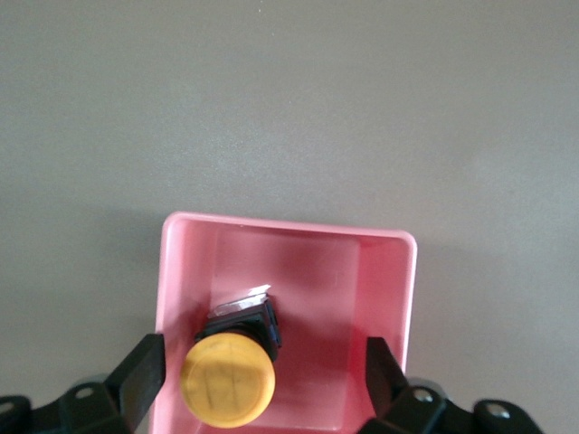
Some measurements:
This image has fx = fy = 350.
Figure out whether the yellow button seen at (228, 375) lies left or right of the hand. left
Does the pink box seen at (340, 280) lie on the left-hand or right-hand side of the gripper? right
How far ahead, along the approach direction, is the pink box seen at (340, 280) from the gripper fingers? ~5.8 cm
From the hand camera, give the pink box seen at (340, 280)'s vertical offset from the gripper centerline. 1.4 cm up
